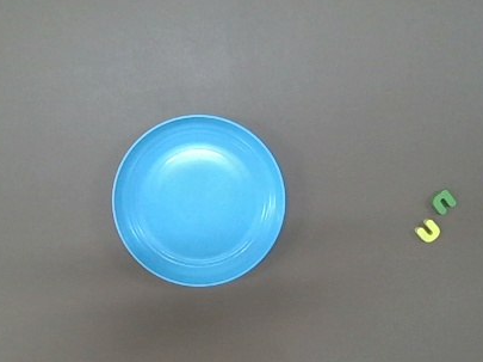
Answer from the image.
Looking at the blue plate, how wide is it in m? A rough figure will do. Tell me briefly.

Maybe 0.20 meters.

